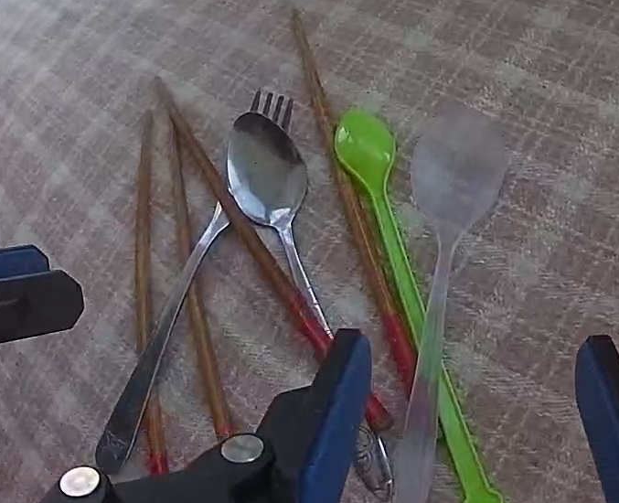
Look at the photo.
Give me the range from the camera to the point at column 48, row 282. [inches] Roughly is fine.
7 inches
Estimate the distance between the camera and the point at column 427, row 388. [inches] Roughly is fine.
7 inches
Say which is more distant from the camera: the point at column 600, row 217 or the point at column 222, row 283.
the point at column 222, row 283
